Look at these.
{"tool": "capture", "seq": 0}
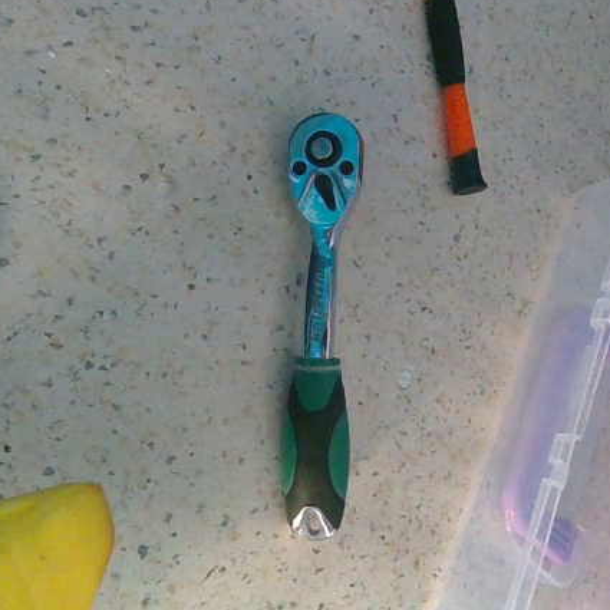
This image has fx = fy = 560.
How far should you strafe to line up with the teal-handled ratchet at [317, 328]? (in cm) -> left by 2.5 centimetres
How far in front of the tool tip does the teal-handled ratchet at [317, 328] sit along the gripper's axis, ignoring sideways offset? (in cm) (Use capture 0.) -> 10.5 centimetres
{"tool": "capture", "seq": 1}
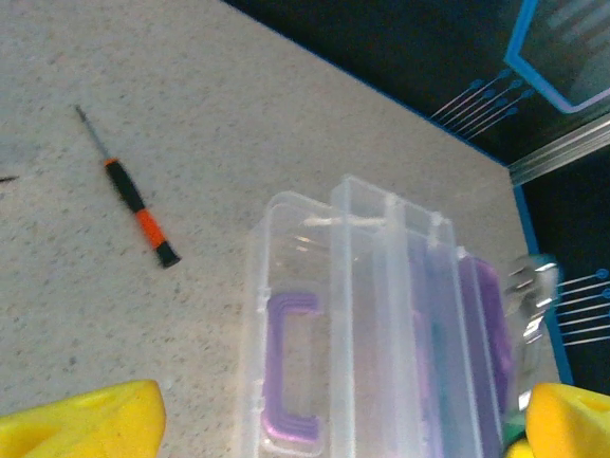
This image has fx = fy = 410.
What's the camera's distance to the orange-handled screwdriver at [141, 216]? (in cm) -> 31.7 centimetres
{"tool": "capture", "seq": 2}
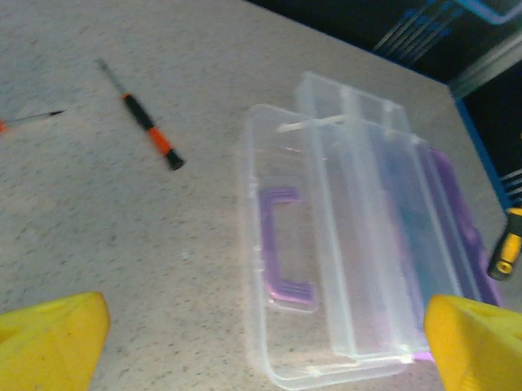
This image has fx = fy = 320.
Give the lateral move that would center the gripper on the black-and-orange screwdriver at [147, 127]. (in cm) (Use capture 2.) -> left by 12.2 centimetres
